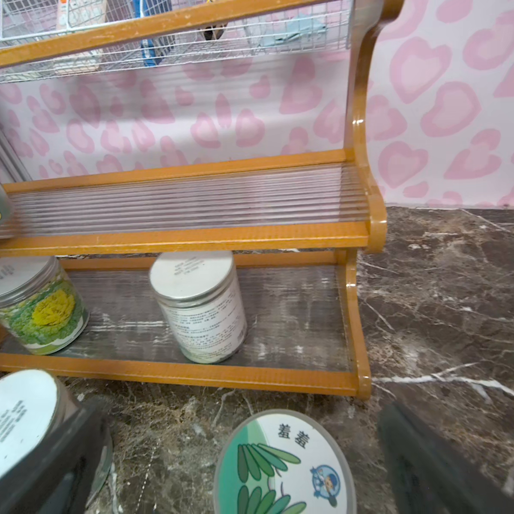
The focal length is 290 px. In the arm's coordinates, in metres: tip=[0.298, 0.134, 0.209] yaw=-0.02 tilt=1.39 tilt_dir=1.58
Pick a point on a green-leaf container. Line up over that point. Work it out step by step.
Green-leaf container: at (283, 467)
Spot straight below the gripper: below the picture
Gap right in the picture ≈ 0.010 m
Gap up in the picture ≈ 0.025 m
Picture right, in the arm's axes = (cos(yaw), sin(yaw)) = (cos(-0.02), sin(-0.02)) = (1.000, -0.020)
Picture up, in the arm's axes = (-sin(yaw), cos(yaw)) = (0.020, 1.000)
Move = gap right * picture right + gap up * picture up = 0.010 * (1.000, -0.020) + 0.025 * (0.020, 1.000) = (0.011, 0.025) m
Target = tip + move = (0.298, 0.134) + (0.011, 0.025) = (0.309, 0.159) m
Distance to move = sqrt(0.011^2 + 0.025^2) = 0.027 m
Lined up already (within 0.02 m)? 0.027 >= 0.02, so no
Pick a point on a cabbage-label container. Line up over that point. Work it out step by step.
Cabbage-label container: at (33, 303)
Spot straight below the gripper: below the picture
Gap right in the picture ≈ -0.249 m
Gap up in the picture ≈ 0.182 m
Picture right, in the arm's axes = (cos(yaw), sin(yaw)) = (cos(-0.02), sin(-0.02)) = (1.000, -0.020)
Picture up, in the arm's axes = (-sin(yaw), cos(yaw)) = (0.020, 1.000)
Move = gap right * picture right + gap up * picture up = -0.249 * (1.000, -0.020) + 0.182 * (0.020, 1.000) = (-0.245, 0.187) m
Target = tip + move = (0.298, 0.134) + (-0.245, 0.187) = (0.053, 0.321) m
Distance to move = sqrt((-0.245)^2 + 0.187^2) = 0.308 m
Lined up already (within 0.02 m)? 0.308 >= 0.02, so no
